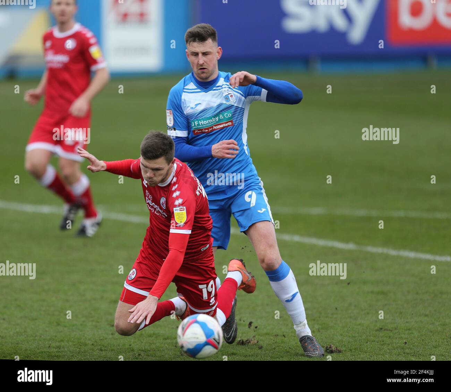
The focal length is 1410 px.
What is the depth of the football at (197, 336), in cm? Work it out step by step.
Endpoints: (177, 336), (223, 336)
Actual span ~ 30.1 cm
Span in pixels = 223 - 177 = 46 px
Distance = focal length * actual span / span in pixels = 1410 * 30.1 / 46 = 922.6 cm
